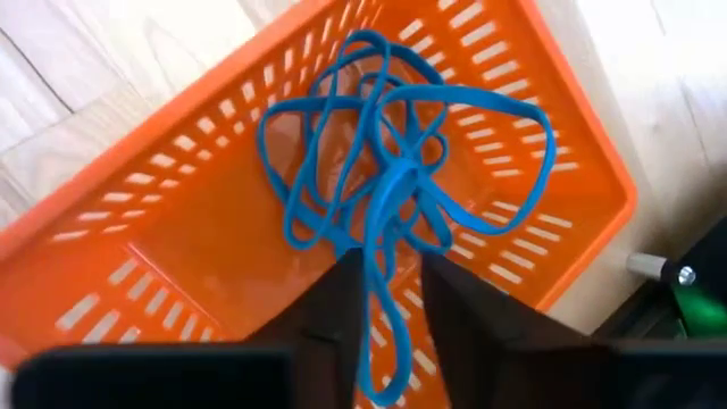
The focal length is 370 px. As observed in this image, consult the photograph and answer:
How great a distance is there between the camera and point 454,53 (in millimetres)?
134

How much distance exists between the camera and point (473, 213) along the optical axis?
170 millimetres

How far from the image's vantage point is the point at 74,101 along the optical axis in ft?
0.398

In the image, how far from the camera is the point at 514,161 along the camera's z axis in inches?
6.08

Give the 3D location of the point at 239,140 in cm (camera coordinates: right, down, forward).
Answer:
(-4.4, -2.2, 13.3)

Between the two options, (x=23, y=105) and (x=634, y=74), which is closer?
(x=23, y=105)

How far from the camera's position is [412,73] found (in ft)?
0.487

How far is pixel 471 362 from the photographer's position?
70 mm

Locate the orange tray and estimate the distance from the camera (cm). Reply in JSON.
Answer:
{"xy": [170, 227], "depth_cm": 13.4}

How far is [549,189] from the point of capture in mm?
149

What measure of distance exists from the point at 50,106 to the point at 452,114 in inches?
5.72

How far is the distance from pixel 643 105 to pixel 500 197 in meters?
0.115

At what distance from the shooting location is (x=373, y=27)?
14.2 centimetres

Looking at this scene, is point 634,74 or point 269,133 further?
point 634,74

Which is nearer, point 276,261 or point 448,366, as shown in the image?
point 448,366

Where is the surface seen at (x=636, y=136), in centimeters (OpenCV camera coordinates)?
(15.7, -3.7, 20.8)

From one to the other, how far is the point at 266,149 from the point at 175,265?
0.179 ft

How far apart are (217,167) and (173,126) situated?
0.054m
